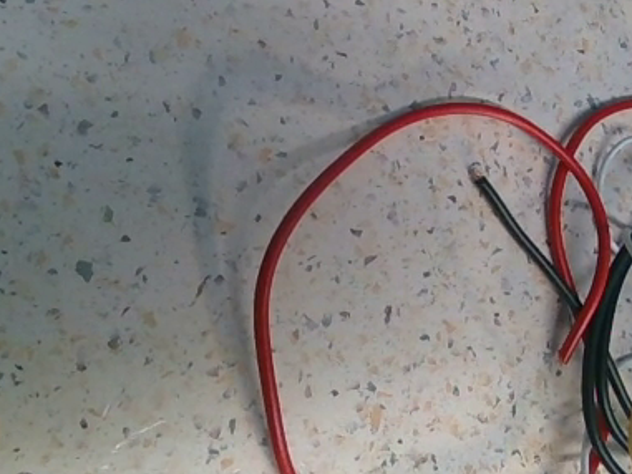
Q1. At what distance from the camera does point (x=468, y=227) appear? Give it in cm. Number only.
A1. 17.4

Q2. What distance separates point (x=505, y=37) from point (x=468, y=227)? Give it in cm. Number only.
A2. 5.7

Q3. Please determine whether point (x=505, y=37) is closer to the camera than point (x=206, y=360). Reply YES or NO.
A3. NO

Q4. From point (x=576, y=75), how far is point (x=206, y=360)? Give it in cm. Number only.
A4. 13.9

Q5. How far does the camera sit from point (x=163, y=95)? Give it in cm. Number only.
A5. 13.6

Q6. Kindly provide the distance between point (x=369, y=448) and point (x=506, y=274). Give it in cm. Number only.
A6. 6.0

